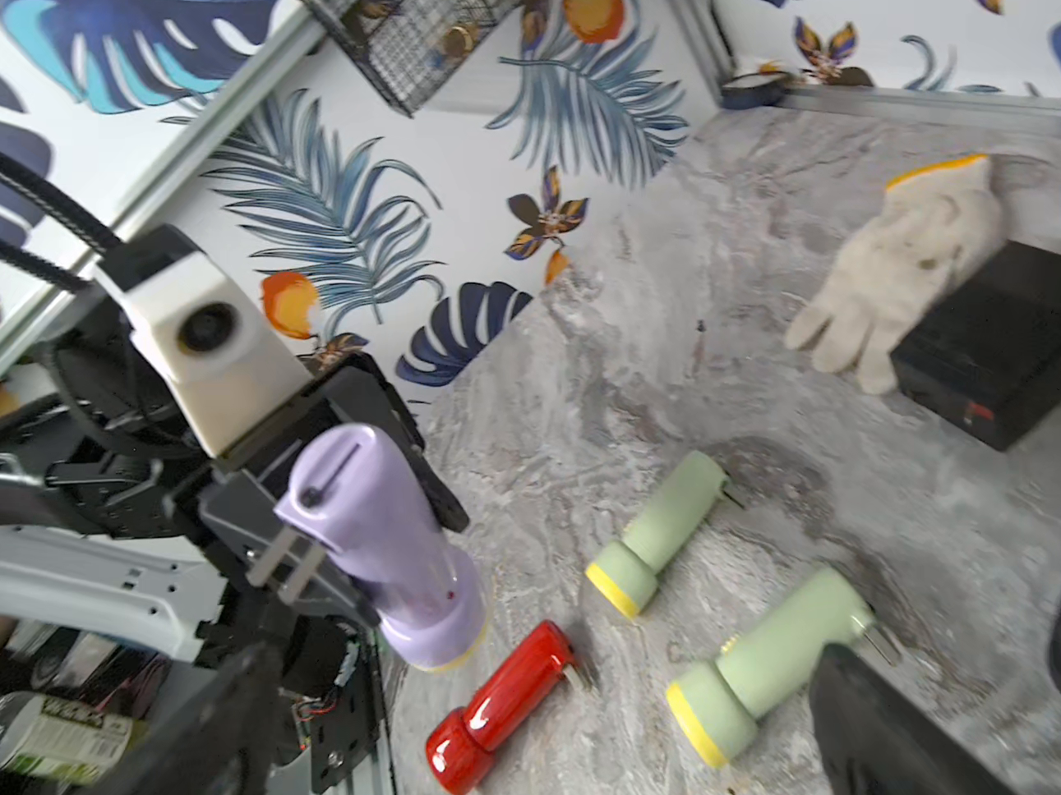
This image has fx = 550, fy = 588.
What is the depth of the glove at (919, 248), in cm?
41.4
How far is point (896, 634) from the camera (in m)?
0.309
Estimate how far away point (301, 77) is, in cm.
61.3
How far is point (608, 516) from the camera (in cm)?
47.3
